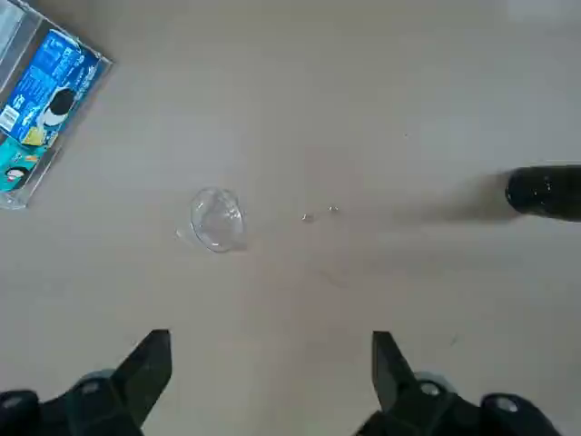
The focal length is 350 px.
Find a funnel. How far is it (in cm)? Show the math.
Position in the image: (217, 221)
Edge pixels: (213, 187), (219, 253)
Span in pixels = √((219 − 213)² + (253 − 187)²) = 66 px
Actual span ≈ 12.1 cm
Depth = focal length × actual span ÷ span in pixels = 350 × 12.1 ÷ 66 = 64.2 cm
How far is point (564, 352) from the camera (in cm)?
66.9
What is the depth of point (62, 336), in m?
0.668
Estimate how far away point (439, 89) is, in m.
0.610
